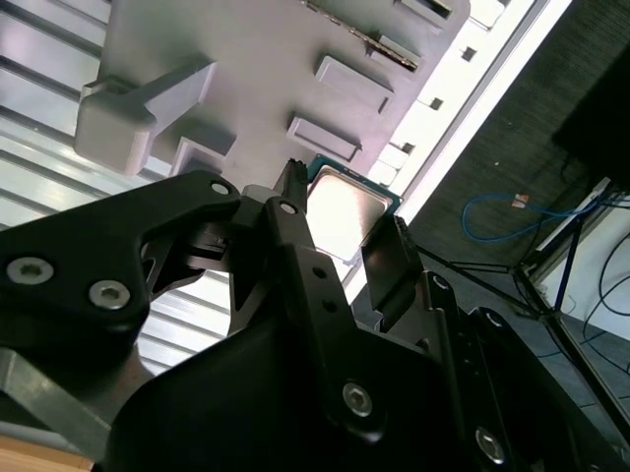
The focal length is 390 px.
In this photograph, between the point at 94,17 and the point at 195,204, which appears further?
the point at 94,17

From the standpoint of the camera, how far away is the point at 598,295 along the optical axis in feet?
4.28

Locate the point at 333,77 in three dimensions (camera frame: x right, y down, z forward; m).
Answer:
(0.013, -0.110, 0.273)

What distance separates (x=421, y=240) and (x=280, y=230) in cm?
132.7

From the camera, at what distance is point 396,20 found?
10.35 inches

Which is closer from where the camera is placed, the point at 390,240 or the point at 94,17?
the point at 390,240

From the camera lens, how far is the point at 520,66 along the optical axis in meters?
0.28

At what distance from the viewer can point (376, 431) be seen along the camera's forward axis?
0.199ft

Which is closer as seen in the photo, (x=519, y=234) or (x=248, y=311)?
(x=248, y=311)

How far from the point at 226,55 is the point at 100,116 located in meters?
0.14

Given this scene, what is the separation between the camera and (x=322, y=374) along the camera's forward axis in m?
0.06

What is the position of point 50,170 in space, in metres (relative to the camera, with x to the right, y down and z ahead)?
(-0.230, -0.055, 0.336)

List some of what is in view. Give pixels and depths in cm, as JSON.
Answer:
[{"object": "tray", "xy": [246, 59], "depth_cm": 27.9}, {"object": "cpu", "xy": [345, 211], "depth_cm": 15.0}]

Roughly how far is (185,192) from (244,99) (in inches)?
8.46

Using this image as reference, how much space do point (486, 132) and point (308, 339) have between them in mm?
1244

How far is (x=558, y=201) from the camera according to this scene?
1269 millimetres

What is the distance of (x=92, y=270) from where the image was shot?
67 millimetres

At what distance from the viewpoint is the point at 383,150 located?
1.043ft
